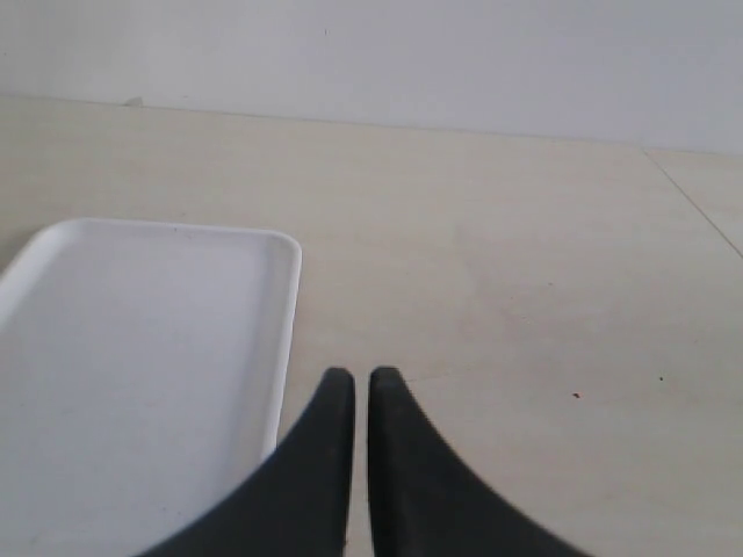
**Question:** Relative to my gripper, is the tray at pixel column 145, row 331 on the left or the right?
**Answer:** Left.

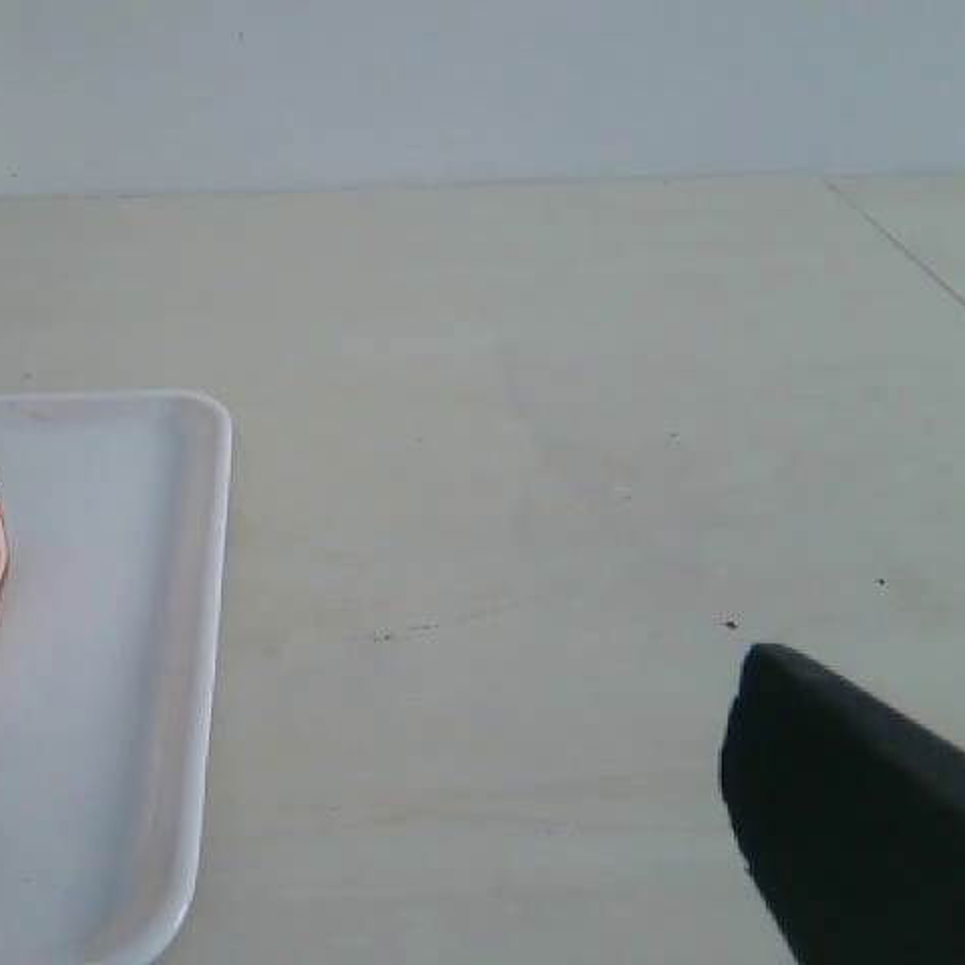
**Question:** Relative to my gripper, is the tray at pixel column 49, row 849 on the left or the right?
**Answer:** Left.

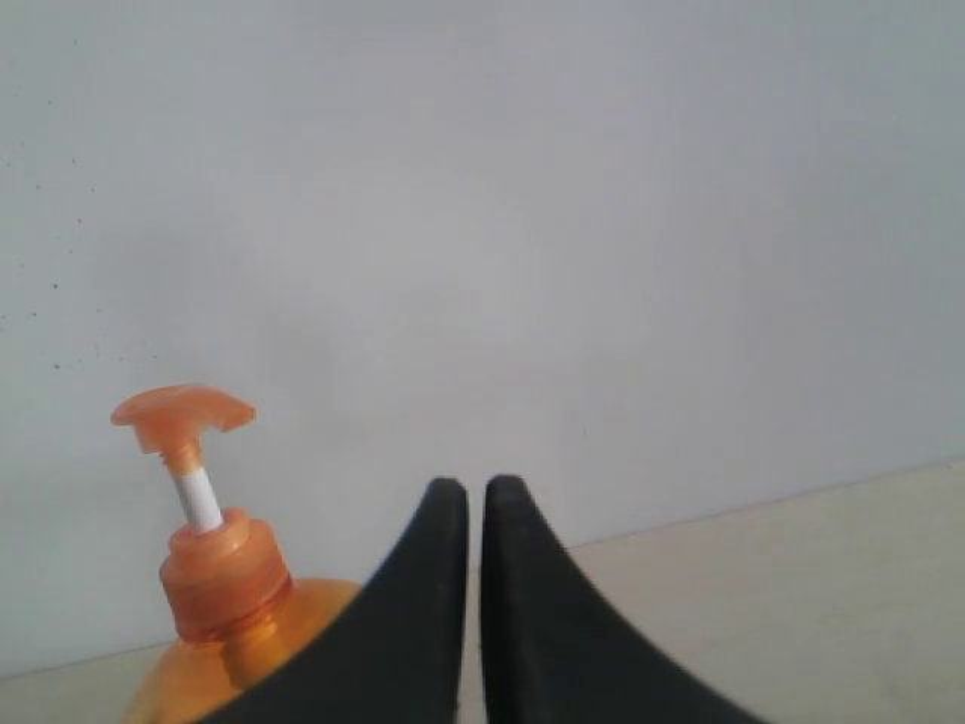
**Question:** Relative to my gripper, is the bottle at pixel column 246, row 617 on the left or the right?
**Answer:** Left.

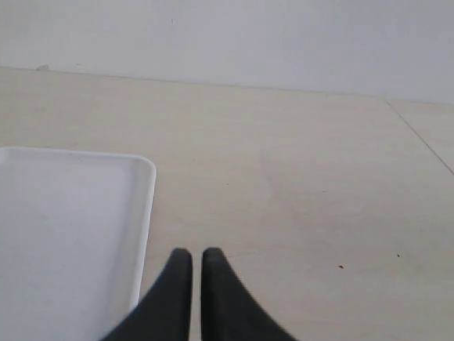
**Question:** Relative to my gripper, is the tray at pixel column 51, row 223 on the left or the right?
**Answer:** Left.

